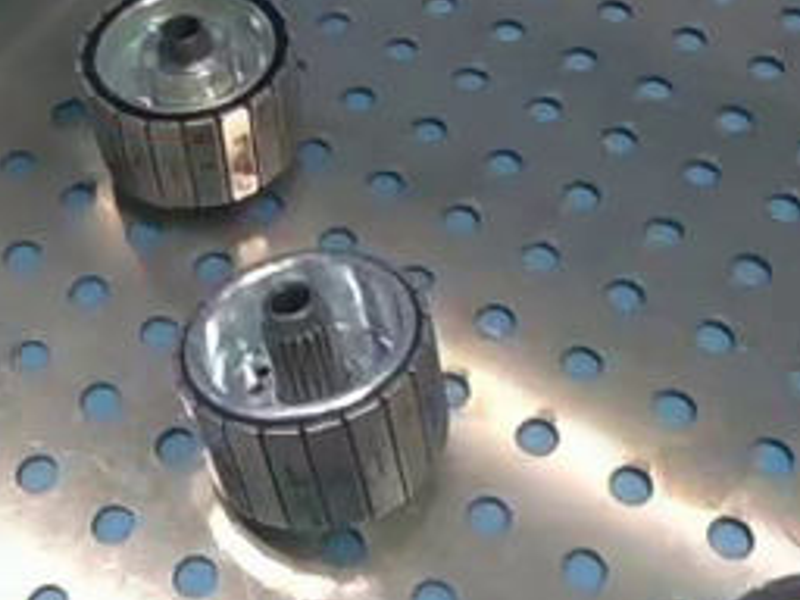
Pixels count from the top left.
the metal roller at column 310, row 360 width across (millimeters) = 39
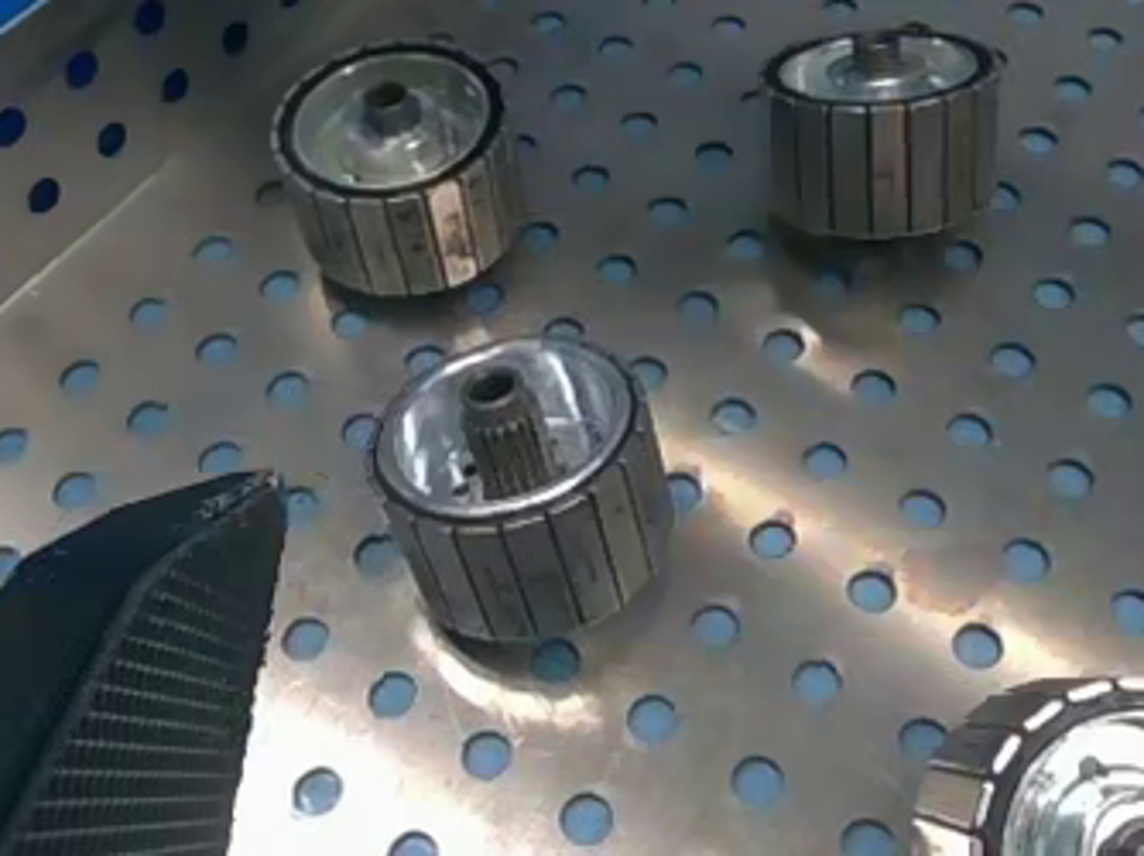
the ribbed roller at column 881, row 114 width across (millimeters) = 38
